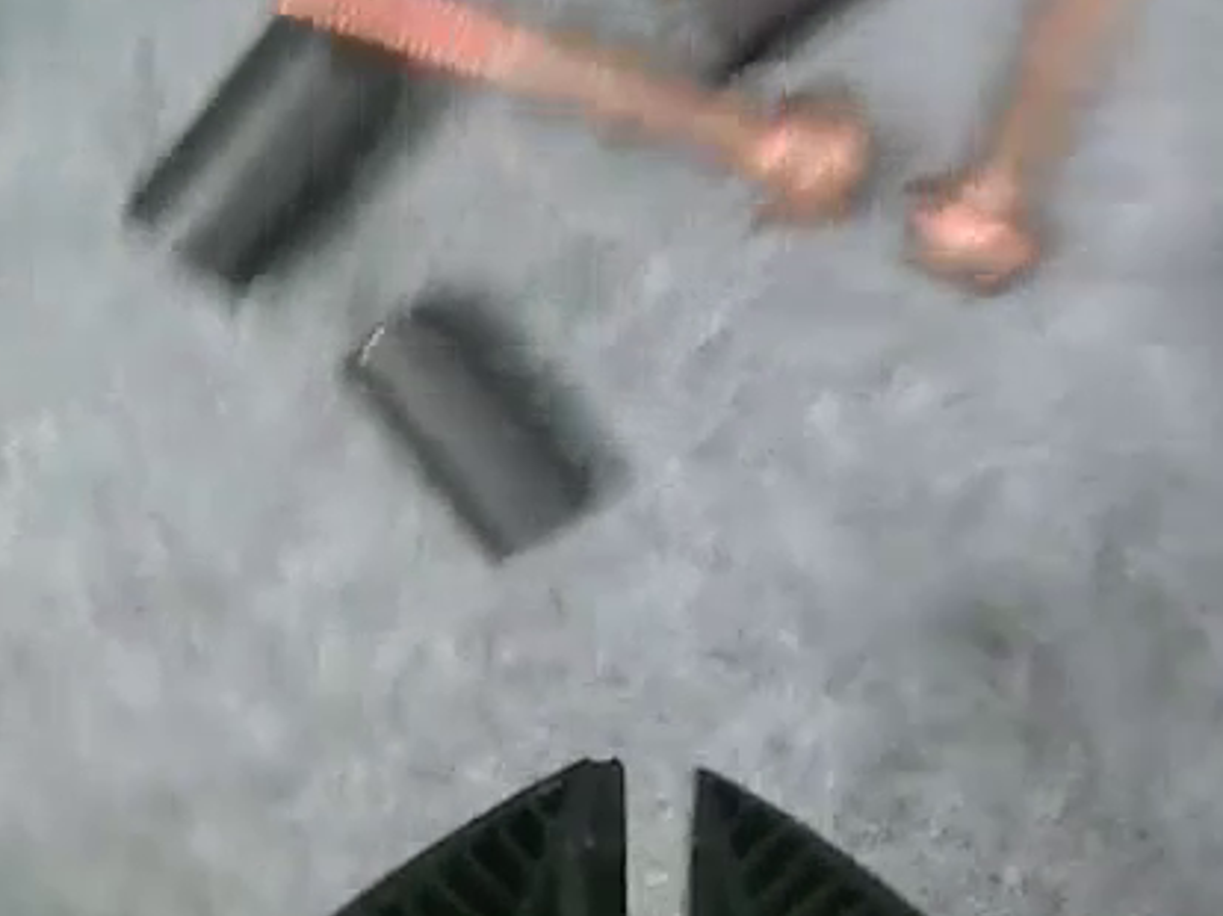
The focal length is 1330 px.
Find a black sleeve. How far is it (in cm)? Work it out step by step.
Pixel: (480, 424)
Endpoints: (396, 313), (564, 523)
Span in pixels = sqrt((564 - 396)^2 + (523 - 313)^2) = 269 px
True span: about 3.7 cm
Depth = focal length * true span / span in pixels = 1330 * 3.7 / 269 = 18.3 cm
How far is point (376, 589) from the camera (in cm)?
19.3
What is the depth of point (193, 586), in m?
0.188
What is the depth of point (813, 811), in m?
0.213
